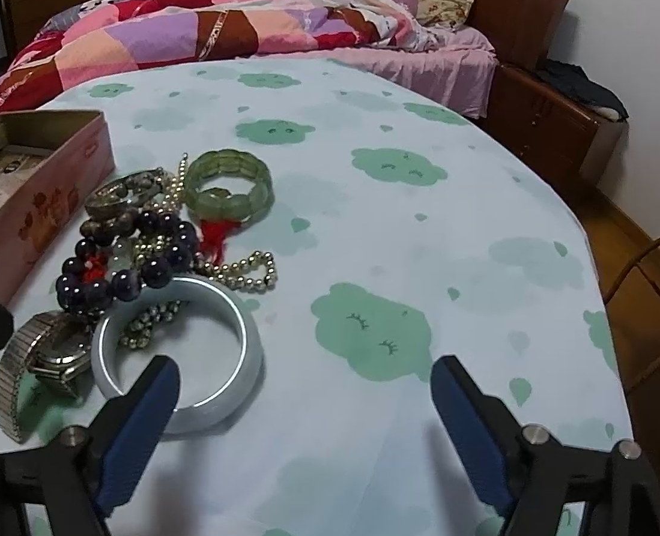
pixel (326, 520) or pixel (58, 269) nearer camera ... pixel (326, 520)
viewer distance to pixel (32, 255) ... 16.8 cm
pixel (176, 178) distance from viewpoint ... 23.6 cm
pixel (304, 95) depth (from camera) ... 34.2 cm
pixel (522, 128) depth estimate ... 130.8 cm
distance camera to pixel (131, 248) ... 17.9 cm
